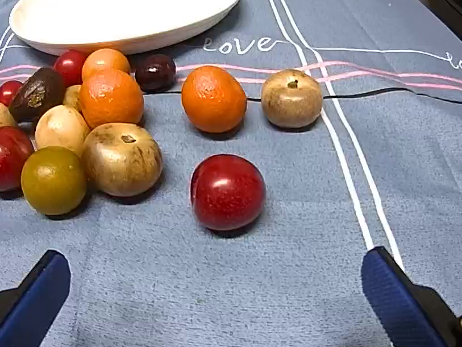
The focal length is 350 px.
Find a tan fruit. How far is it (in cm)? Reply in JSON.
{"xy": [291, 98], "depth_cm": 21.7}
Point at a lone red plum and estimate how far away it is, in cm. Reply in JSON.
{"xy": [228, 192], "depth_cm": 16.0}
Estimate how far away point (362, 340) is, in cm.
13.4
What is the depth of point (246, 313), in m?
0.15
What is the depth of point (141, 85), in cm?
25.5
